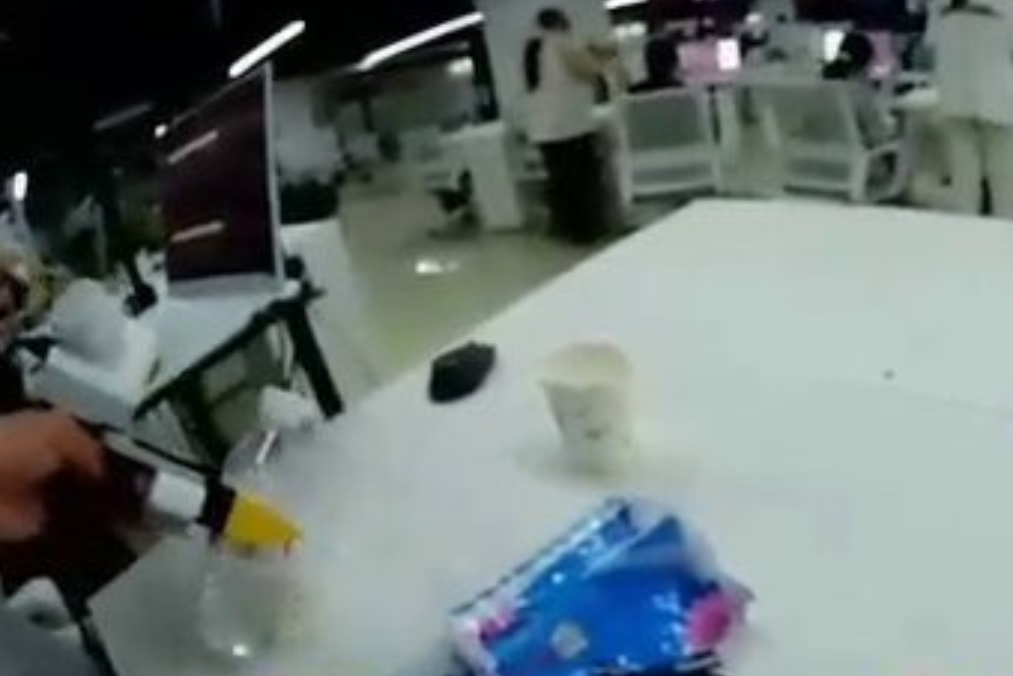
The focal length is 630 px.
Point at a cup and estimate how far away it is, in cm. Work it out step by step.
Pixel: (605, 411)
Edge pixels: (587, 342), (587, 471)
Apparent span = 471 - 342 = 129 px
Physical span ≈ 10.1 cm
Depth = focal length * physical span / apparent span = 630 * 10.1 / 129 = 49.3 cm
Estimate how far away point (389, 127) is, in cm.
488.5
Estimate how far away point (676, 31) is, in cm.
325.4
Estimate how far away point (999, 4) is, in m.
1.840
